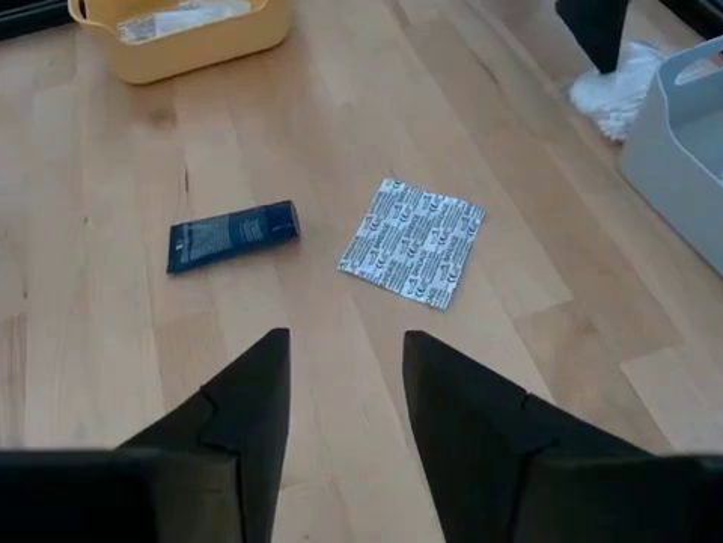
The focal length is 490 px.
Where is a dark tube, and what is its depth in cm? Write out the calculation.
Location: (232, 237)
Opposite edges: (169, 250), (297, 222)
Span in the image = √((297 − 169)² + (250 − 222)²) = 131 px
Actual span ≈ 10.2 cm
Depth = focal length × actual span ÷ span in the image = 490 × 10.2 ÷ 131 = 38.2 cm
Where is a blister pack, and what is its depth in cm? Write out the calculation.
Location: (414, 242)
Opposite edges: (364, 219), (465, 261)
Span in the image = √((465 − 364)² + (261 − 219)²) = 109 px
Actual span ≈ 8.0 cm
Depth = focal length × actual span ÷ span in the image = 490 × 8.0 ÷ 109 = 36.0 cm
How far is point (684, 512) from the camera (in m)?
0.04
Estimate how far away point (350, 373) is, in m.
0.32
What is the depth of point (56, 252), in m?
0.39
